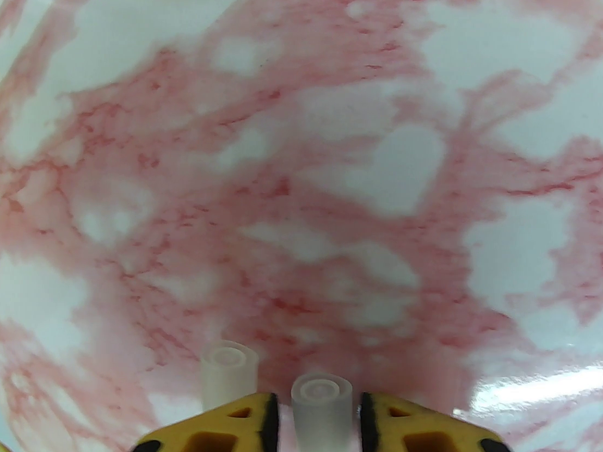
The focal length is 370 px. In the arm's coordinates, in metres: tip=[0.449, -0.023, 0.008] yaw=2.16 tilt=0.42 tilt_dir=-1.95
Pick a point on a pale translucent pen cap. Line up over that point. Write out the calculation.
Pale translucent pen cap: at (320, 433)
Where the gripper would land: (298, 395)
Error right in the picture ~ 0.007 m
Error up in the picture ~ -0.009 m
Picture right, in the arm's axes = (cos(yaw), sin(yaw)) = (cos(2.16), sin(2.16)) = (-0.556, 0.831)
Picture up, in the arm's axes = (-sin(yaw), cos(yaw)) = (-0.831, -0.556)
Move = error right * picture right + error up * picture up = 0.007 * (-0.556, 0.831) + (-0.009) * (-0.831, -0.556) = (0.004, 0.011) m
New position = tip + move = (0.449, -0.023) + (0.004, 0.011) = (0.453, -0.012) m
Length of the move = sqrt(0.004**2 + 0.011**2) = 0.012 m
Lined up already (within 0.02 m)? 0.012 < 0.02, so yes
